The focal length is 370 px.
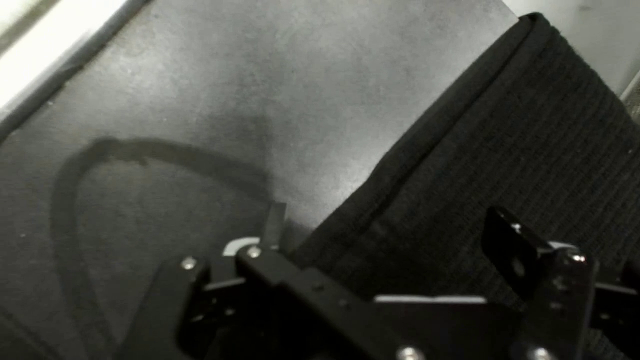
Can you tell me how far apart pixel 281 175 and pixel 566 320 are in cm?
11.8

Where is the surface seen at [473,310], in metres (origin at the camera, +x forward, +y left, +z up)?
(0.093, -0.039, -0.033)

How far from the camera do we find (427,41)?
0.604 feet

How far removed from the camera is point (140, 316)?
0.086 meters

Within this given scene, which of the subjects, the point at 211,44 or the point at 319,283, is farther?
the point at 211,44

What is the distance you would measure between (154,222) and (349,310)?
0.354ft

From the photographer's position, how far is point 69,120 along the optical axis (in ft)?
0.503

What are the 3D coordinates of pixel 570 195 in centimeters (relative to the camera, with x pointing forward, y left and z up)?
(18.8, -12.8, -0.8)

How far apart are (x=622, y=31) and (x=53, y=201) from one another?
1.822 m

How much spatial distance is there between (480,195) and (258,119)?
0.368 ft

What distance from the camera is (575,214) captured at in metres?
0.188

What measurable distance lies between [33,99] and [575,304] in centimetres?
19.9

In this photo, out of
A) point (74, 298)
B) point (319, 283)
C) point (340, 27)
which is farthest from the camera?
point (340, 27)

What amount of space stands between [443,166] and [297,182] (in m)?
0.070

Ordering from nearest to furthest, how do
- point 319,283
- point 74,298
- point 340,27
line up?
point 319,283, point 74,298, point 340,27

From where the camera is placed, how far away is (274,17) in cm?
17.1

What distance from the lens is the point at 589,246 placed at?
189 mm

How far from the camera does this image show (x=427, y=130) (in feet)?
0.584

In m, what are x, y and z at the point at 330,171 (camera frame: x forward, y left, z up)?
(0.173, -0.005, 0.004)

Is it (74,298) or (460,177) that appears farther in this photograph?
(460,177)

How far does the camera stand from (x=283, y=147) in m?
0.169

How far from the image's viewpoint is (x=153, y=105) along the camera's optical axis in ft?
0.524
